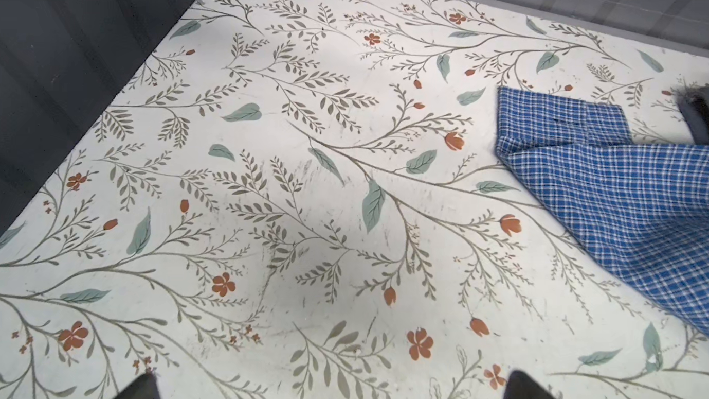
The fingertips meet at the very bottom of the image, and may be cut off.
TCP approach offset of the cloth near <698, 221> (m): 0.133
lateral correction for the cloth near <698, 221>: right
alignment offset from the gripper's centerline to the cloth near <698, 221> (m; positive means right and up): 0.248, -0.031
